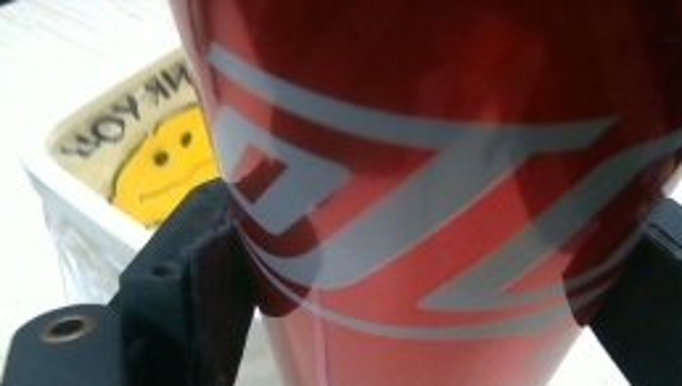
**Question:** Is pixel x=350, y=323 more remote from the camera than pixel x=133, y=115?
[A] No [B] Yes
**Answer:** [A]

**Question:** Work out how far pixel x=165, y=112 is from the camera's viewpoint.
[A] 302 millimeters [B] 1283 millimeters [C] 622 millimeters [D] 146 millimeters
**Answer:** [A]

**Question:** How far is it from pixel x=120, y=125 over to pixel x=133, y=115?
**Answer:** 9 millimeters

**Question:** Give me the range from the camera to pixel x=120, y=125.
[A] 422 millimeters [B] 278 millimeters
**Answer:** [B]

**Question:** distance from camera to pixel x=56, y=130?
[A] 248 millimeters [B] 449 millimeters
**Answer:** [A]

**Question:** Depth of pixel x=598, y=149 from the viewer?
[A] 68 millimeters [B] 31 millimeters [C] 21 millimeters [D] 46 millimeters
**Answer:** [D]

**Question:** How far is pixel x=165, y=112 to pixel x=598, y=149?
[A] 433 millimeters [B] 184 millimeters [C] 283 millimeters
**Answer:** [C]

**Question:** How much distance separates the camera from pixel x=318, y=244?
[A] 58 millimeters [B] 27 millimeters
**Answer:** [A]

